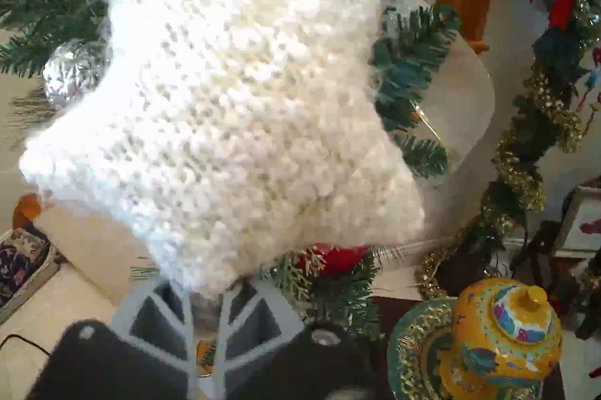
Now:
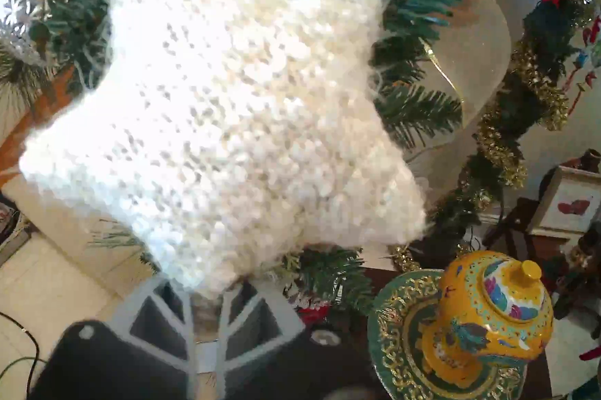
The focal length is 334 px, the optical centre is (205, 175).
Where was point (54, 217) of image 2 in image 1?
[84, 249]
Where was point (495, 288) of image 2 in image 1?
[504, 313]
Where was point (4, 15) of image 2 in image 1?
[57, 87]
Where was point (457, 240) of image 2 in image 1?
[483, 266]
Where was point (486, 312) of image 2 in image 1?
[495, 336]
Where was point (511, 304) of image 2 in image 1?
[519, 328]
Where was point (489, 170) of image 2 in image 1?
[509, 195]
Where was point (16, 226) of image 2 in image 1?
[46, 257]
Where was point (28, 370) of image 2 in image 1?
hidden
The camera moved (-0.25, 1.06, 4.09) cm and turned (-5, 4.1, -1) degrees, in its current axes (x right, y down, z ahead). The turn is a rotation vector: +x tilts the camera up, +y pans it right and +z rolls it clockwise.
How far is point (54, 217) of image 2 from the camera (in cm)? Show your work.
Match in image 1: (84, 249)
Lens distortion: small
With the camera's turn undone = (84, 249) rotated by (5, -4.1, 1) degrees = (57, 218)
Disparity in x = 57 - 54 = 3 px, too small to triangulate
Depth by eye ~ 142.0 cm
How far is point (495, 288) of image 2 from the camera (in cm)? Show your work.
Match in image 1: (504, 313)
Lens distortion: too large to triangulate
Depth by eye ~ 30.9 cm
